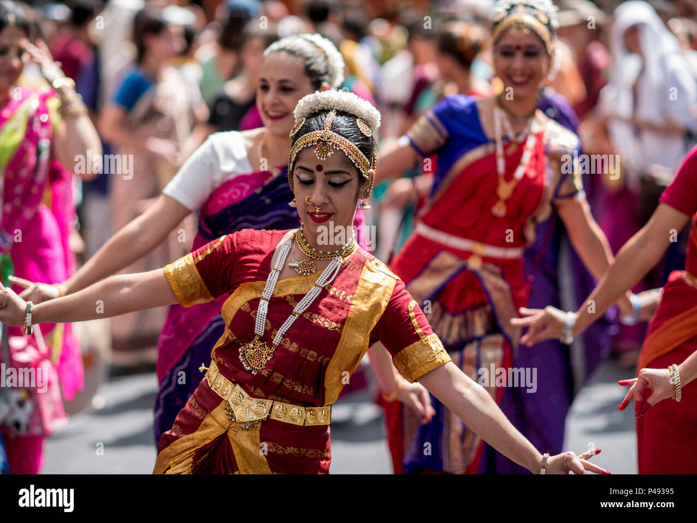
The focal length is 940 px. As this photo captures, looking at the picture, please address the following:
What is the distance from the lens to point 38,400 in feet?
12.7

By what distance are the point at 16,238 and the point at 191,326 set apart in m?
1.04

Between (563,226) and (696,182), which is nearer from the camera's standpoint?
(696,182)

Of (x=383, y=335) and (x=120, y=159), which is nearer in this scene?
(x=383, y=335)

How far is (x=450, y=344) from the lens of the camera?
153 inches

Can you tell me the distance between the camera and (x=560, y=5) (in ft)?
29.8

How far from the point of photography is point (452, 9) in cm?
682

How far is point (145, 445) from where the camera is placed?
5169mm

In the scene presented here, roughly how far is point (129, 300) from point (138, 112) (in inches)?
166

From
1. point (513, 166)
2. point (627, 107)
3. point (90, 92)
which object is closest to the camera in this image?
point (513, 166)

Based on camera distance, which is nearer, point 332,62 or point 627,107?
point 332,62

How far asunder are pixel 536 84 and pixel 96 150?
1815 millimetres

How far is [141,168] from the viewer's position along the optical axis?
6668mm

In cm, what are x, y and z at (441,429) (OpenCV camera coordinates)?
(38, 69, 387)

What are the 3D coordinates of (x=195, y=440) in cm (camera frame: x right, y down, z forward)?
(-41, 48, 250)

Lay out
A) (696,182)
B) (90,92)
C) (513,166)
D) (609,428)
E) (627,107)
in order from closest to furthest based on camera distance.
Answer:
1. (696,182)
2. (513,166)
3. (609,428)
4. (627,107)
5. (90,92)

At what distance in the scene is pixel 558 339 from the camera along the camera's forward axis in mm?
4233

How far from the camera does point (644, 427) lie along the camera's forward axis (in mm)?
3143

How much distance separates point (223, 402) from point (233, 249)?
16.1 inches

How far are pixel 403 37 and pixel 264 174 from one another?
8.73m

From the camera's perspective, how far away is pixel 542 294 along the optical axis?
170 inches

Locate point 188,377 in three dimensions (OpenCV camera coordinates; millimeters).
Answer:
(-569, 413, 3340)

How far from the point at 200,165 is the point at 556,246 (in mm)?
1816
